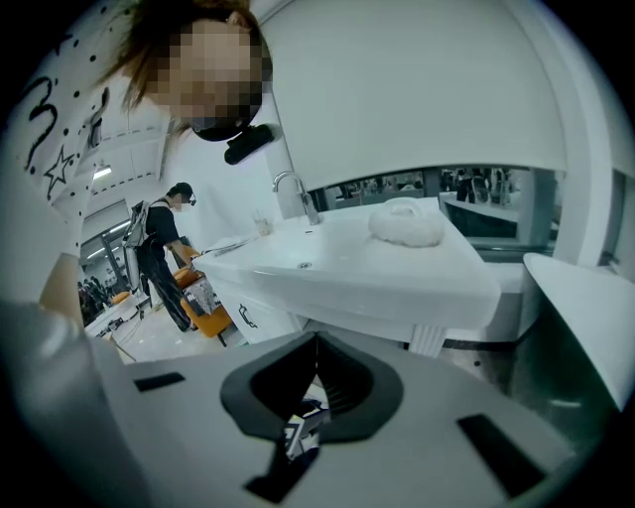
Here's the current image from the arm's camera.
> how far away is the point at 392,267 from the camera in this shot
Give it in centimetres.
20.9 cm
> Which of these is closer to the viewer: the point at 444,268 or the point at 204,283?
the point at 444,268
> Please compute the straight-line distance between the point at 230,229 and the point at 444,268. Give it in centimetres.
128.3 cm
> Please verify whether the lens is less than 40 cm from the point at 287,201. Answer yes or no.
no
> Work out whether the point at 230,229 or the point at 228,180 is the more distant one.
the point at 230,229
